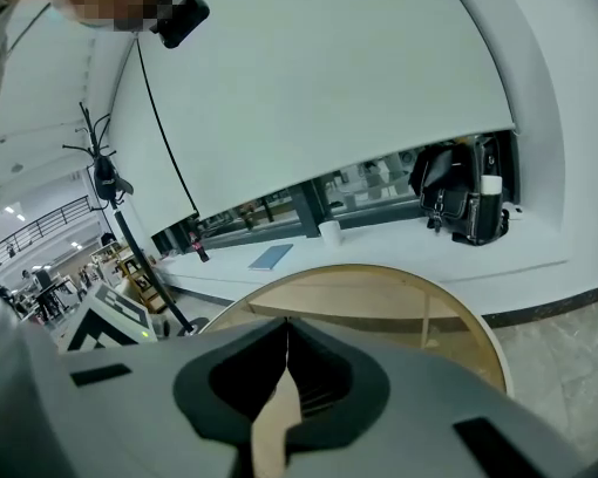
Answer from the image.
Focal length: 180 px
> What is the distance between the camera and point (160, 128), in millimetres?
Looks like 974 millimetres.
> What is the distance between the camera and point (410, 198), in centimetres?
It's about 74.8 centimetres away.
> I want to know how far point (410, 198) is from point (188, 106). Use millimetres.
Close to 1314 millimetres.
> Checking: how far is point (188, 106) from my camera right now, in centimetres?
That's 77.7 centimetres.
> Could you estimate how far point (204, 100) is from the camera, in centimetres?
71.8 centimetres or so.
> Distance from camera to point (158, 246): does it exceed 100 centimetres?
Yes
